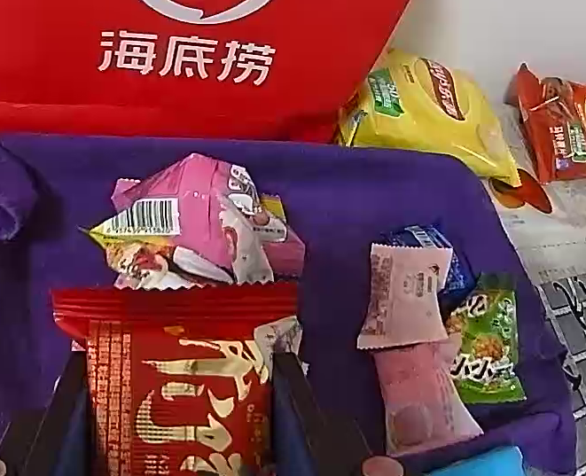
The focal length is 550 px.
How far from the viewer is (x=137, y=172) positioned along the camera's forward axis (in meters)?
0.310

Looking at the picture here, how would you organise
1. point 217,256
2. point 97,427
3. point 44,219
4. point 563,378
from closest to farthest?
point 97,427
point 217,256
point 44,219
point 563,378

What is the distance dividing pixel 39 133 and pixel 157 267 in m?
0.128

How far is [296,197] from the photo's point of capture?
352 mm

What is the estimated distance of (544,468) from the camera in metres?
0.309

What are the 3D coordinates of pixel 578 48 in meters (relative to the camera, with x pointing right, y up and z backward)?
(0.345, 0.213, -0.550)

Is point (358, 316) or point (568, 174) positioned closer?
point (358, 316)

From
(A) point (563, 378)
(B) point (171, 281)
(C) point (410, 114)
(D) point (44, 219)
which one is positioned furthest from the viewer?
(C) point (410, 114)

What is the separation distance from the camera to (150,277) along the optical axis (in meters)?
0.216

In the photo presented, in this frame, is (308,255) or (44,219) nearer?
(44,219)

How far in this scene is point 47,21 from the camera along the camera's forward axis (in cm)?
23.2

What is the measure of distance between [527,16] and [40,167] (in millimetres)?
475

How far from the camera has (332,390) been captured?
0.288 metres

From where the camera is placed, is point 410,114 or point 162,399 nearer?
point 162,399

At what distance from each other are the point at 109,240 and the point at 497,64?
454 mm

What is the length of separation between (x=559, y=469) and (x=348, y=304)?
0.189m

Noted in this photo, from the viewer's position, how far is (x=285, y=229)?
0.249 m

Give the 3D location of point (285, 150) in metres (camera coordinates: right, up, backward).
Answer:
(-0.004, 0.054, -0.338)

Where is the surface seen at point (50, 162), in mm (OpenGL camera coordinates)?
(-135, 43, -282)

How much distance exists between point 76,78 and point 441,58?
14.01 inches

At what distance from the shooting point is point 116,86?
279mm

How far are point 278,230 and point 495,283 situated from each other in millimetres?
143

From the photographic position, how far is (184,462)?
0.095 meters
